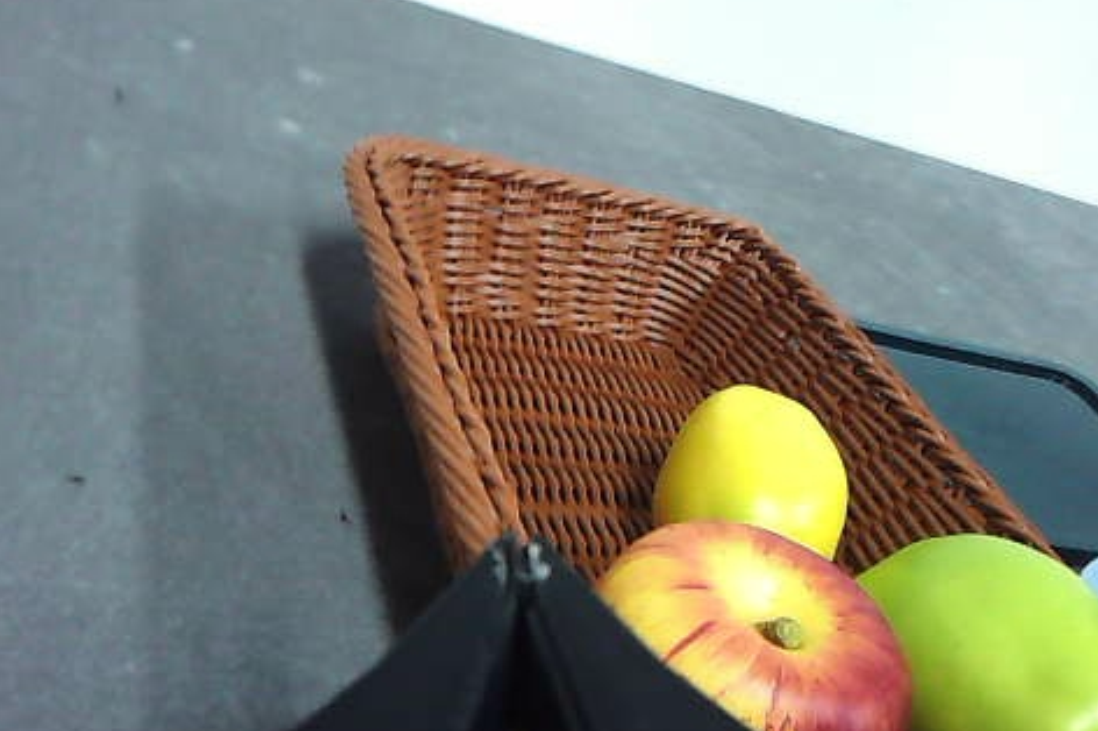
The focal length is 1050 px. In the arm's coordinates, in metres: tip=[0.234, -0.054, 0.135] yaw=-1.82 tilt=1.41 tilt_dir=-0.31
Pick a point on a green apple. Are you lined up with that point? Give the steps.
Green apple: at (1015, 662)
Spot straight below the gripper: below the picture
Error right in the picture ≈ 0.133 m
Error up in the picture ≈ 0.077 m
Picture right, in the arm's axes = (cos(yaw), sin(yaw)) = (cos(-1.82), sin(-1.82)) = (-0.247, -0.969)
Picture up, in the arm's axes = (-sin(yaw), cos(yaw)) = (0.969, -0.247)
Move = error right × picture right + error up × picture up = 0.133 × (-0.247, -0.969) + 0.077 × (0.969, -0.247) = (0.042, -0.148) m
Target = tip + move = (0.234, -0.054) + (0.042, -0.148) = (0.276, -0.202) m
Length of the move = √(0.042² + (-0.148)²) = 0.154 m
Lined up (within 0.02 m)? 0.154 ≥ 0.02, so no
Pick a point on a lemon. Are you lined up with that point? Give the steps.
Lemon: at (752, 469)
Spot straight below the gripper: below the picture
Error right in the picture ≈ 0.092 m
Error up in the picture ≈ 0.148 m
Picture right, in the arm's axes = (cos(yaw), sin(yaw)) = (cos(-1.82), sin(-1.82)) = (-0.247, -0.969)
Picture up, in the arm's axes = (-sin(yaw), cos(yaw)) = (0.969, -0.247)
Move = error right × picture right + error up × picture up = 0.092 × (-0.247, -0.969) + 0.148 × (0.969, -0.247) = (0.121, -0.126) m
Target = tip + move = (0.234, -0.054) + (0.121, -0.126) = (0.355, -0.180) m
Length of the move = √(0.121² + (-0.126)²) = 0.175 m
Lined up (within 0.02 m)? 0.175 ≥ 0.02, so no
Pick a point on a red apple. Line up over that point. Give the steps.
Red apple: at (764, 643)
Spot straight below the gripper: below the picture
Error right in the picture ≈ 0.070 m
Error up in the picture ≈ 0.064 m
Picture right, in the arm's axes = (cos(yaw), sin(yaw)) = (cos(-1.82), sin(-1.82)) = (-0.247, -0.969)
Picture up, in the arm's axes = (-sin(yaw), cos(yaw)) = (0.969, -0.247)
Move = error right × picture right + error up × picture up = 0.070 × (-0.247, -0.969) + 0.064 × (0.969, -0.247) = (0.045, -0.084) m
Target = tip + move = (0.234, -0.054) + (0.045, -0.084) = (0.279, -0.138) m
Length of the move = √(0.045² + (-0.084)²) = 0.095 m
Lined up already (within 0.02 m)? 0.095 ≥ 0.02, so no
